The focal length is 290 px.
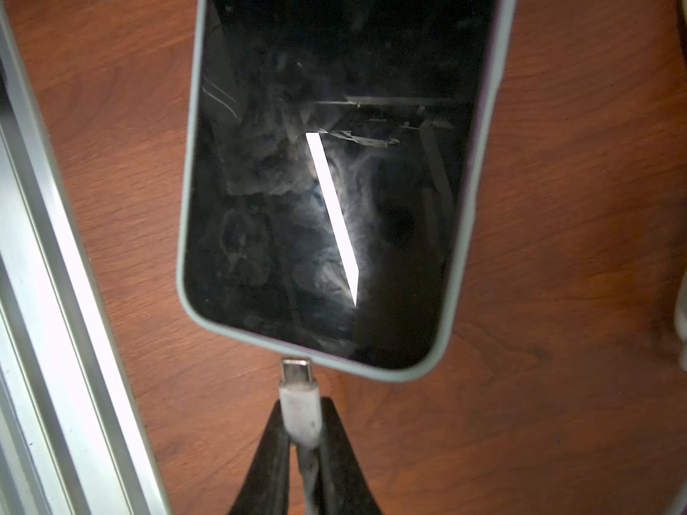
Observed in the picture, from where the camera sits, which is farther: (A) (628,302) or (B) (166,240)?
(A) (628,302)

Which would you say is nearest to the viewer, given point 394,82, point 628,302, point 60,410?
point 394,82

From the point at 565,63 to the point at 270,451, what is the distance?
0.203 m

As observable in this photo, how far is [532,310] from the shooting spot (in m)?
0.160

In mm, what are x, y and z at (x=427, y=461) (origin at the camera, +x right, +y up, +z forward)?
(42, -98, 157)

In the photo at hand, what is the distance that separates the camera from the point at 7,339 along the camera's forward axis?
0.126m

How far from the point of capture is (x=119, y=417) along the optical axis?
0.443 ft

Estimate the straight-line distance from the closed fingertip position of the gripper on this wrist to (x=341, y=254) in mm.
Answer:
55

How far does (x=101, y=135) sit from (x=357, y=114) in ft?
0.443

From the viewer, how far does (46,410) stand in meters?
0.130

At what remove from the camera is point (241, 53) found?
3.07 inches

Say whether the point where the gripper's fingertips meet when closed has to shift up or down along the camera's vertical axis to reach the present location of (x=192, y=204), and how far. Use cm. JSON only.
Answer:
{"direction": "up", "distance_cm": 6.4}

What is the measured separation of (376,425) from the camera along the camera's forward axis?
0.152 m

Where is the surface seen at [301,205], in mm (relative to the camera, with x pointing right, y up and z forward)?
(-12, 13, 78)

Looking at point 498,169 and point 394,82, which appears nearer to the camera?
point 394,82

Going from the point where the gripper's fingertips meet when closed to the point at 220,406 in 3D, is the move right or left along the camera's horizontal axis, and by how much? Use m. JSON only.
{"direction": "left", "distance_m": 0.052}

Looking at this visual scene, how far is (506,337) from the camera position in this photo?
0.159m

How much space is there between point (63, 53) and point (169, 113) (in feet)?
0.192

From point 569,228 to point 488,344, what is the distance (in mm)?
68

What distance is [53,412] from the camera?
131mm

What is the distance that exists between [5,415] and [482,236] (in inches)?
10.11

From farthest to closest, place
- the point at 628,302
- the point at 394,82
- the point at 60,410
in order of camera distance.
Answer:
the point at 628,302 > the point at 60,410 > the point at 394,82

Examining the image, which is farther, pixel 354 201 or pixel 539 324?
pixel 539 324

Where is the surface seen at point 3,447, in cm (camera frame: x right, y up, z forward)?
(-17.4, -9.1, 12.8)

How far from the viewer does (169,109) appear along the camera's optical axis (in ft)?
0.433

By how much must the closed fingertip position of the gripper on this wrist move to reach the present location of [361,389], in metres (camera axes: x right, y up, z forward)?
(0.020, -0.013, 0.055)

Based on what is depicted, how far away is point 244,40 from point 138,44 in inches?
3.83
